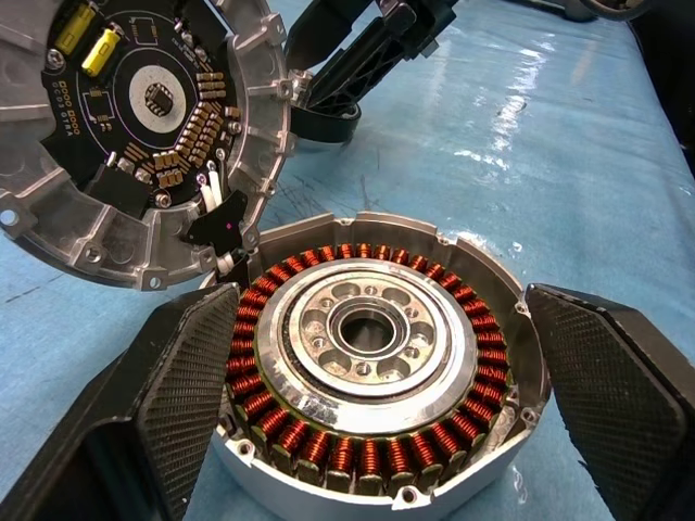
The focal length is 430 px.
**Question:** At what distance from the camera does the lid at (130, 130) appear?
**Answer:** About 3.8 inches

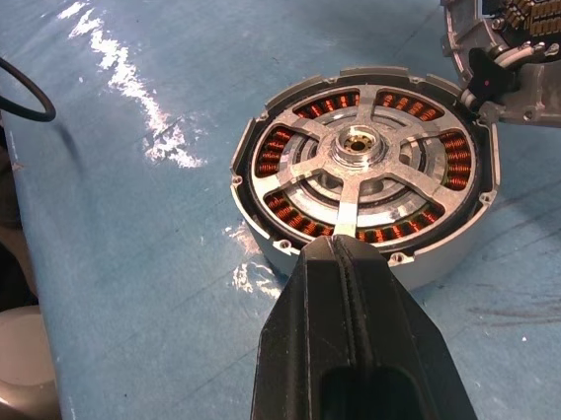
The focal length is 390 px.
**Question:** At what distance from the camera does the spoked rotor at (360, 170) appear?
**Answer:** About 5.5 inches

